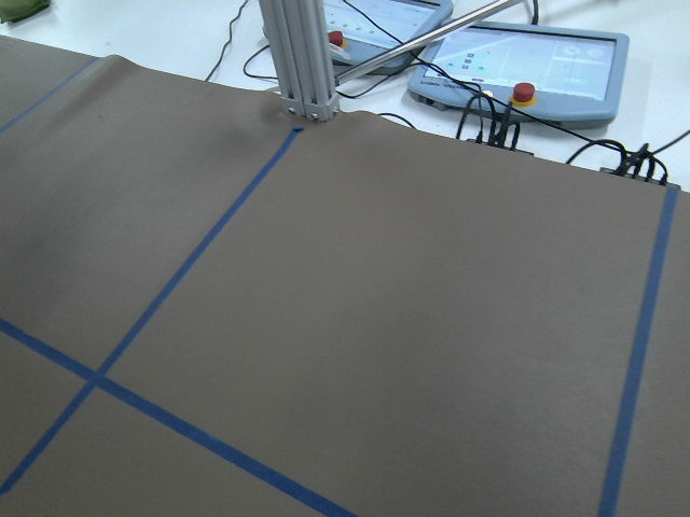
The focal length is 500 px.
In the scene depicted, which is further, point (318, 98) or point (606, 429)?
point (318, 98)

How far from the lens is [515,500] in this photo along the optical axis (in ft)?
1.10

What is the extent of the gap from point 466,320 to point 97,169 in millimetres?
469

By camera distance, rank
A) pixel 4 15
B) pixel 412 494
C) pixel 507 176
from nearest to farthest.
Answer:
pixel 412 494 → pixel 507 176 → pixel 4 15

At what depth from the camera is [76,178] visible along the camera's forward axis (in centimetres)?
59.7

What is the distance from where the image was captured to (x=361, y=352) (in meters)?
0.41

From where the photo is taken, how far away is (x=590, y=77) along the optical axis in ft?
2.38

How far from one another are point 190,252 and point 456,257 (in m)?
0.26

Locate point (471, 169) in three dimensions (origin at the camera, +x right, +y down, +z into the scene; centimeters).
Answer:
(13.4, -9.3, 53.3)

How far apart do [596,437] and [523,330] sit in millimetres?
95

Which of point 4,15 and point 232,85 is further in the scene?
point 4,15

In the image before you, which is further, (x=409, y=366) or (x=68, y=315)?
(x=68, y=315)

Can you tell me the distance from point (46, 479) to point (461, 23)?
81.0 cm

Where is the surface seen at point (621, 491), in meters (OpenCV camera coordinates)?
(0.183, 0.157, 0.331)

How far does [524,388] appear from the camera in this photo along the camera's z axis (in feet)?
1.25

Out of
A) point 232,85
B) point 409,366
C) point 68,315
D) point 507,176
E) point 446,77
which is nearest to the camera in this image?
point 409,366

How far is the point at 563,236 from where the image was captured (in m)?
0.47

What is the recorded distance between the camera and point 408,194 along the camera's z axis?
1.709ft

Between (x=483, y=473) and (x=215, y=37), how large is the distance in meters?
0.94

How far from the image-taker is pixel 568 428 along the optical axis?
360 millimetres

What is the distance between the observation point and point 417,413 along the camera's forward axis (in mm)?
378

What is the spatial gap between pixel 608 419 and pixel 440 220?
0.23 meters

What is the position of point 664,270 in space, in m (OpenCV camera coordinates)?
(0.276, 0.012, 0.432)
